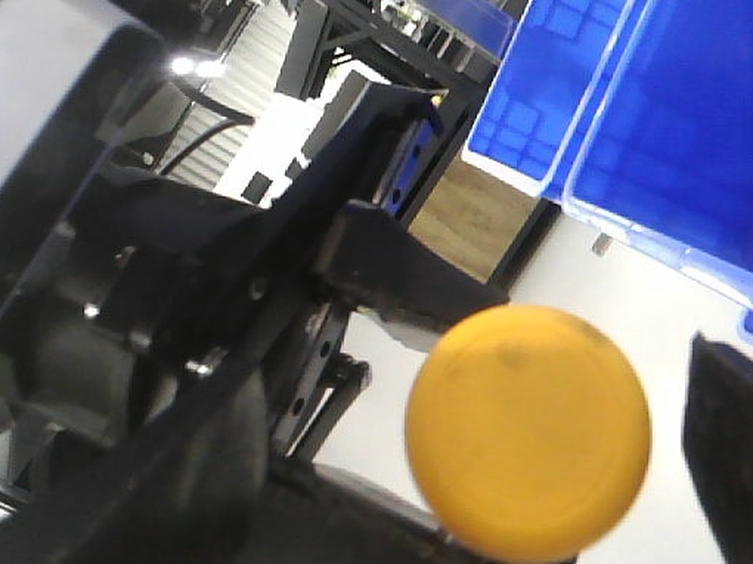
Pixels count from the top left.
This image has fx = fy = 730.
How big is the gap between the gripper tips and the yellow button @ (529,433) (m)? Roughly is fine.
~0.01 metres

